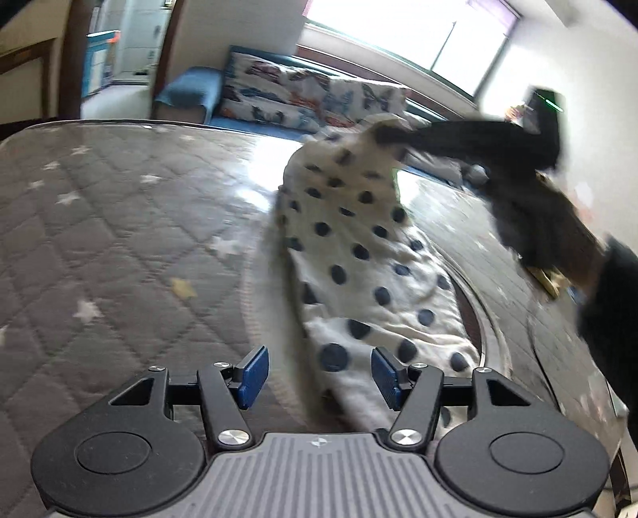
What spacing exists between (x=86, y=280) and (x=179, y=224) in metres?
0.101

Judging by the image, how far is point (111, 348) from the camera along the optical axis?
0.492ft

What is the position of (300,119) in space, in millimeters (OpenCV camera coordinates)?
(-114, -881, 1429)

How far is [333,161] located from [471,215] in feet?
1.315

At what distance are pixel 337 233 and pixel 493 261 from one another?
0.318m

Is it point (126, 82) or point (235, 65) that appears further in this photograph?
point (126, 82)

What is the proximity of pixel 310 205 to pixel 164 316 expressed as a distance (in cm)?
19.1

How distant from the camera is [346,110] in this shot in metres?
1.546

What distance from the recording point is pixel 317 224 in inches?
11.70

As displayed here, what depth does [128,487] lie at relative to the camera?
0.036 m

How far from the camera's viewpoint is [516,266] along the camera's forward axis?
0.487 metres

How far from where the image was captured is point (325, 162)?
300mm

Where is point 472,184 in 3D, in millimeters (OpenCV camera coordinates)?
(1168, -752, 1977)

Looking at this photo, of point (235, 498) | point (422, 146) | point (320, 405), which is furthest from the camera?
point (422, 146)

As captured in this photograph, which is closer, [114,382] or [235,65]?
[114,382]

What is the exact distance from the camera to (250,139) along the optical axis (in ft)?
1.373

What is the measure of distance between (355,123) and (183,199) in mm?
1637

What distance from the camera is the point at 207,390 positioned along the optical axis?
8.3 centimetres

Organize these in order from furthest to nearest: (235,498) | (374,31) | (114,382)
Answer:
(374,31), (114,382), (235,498)

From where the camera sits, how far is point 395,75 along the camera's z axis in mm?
2058

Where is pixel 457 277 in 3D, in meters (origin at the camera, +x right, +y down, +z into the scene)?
(0.179, -0.006, 0.360)

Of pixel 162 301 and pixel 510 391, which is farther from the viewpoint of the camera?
pixel 162 301

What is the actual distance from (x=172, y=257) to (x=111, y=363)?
10.2 cm
